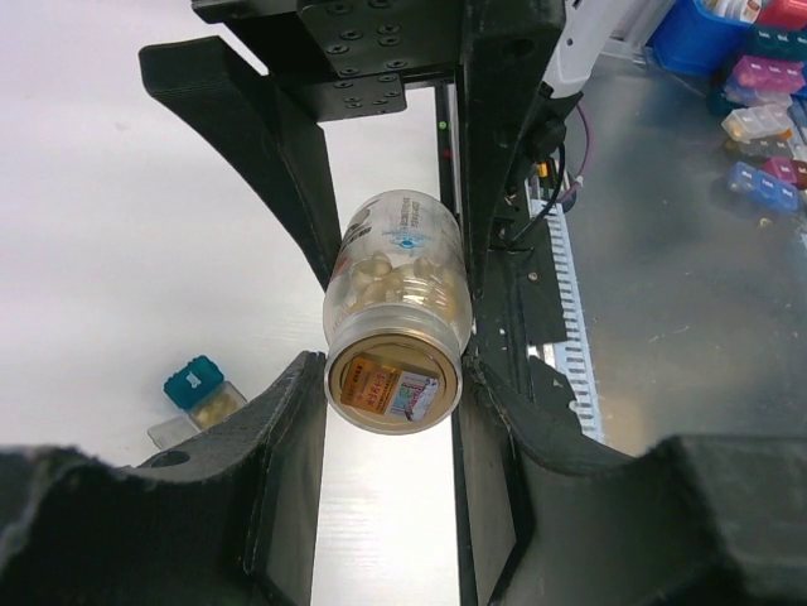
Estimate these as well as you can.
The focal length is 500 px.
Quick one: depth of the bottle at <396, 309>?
About 13.7 cm.

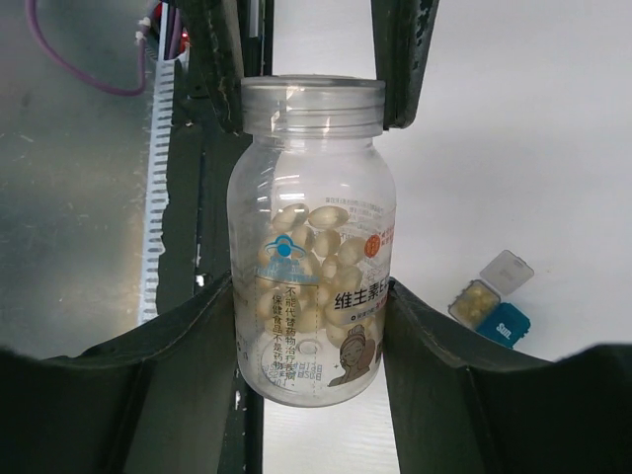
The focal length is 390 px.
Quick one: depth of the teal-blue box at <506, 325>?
About 31.0 cm.

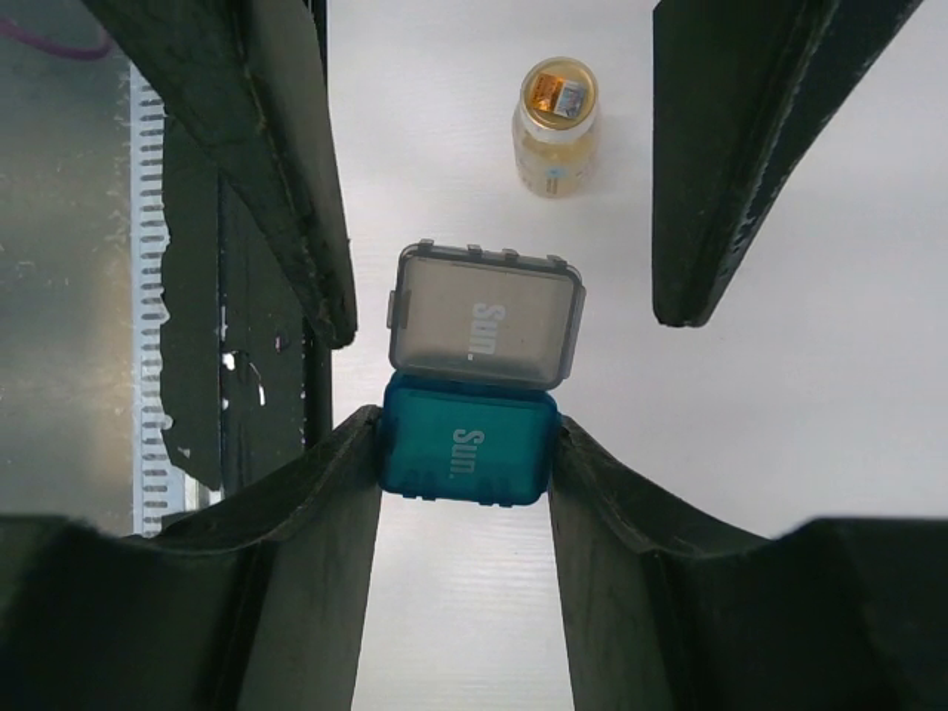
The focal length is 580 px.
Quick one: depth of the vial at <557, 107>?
About 28.8 cm.

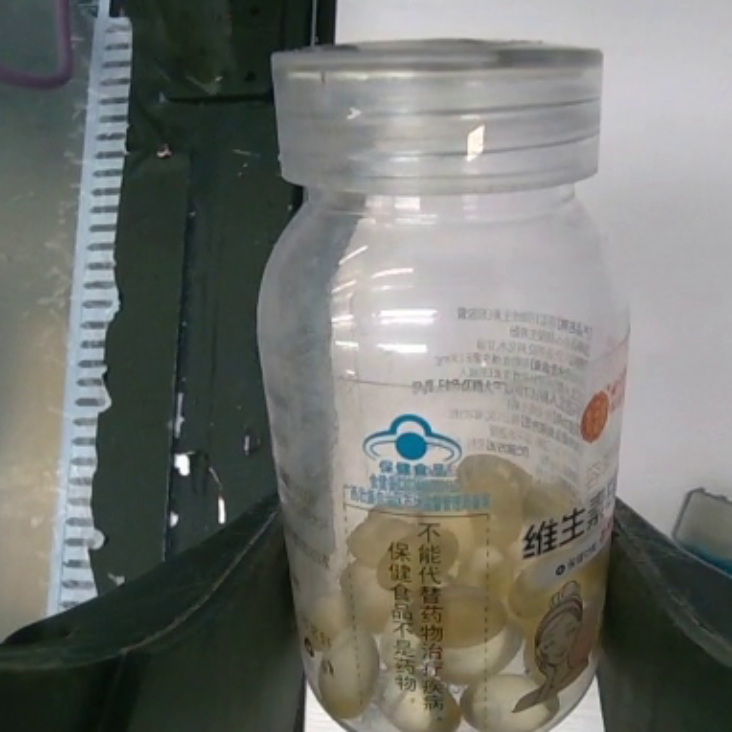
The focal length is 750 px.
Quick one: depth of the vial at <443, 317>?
About 8.3 cm.

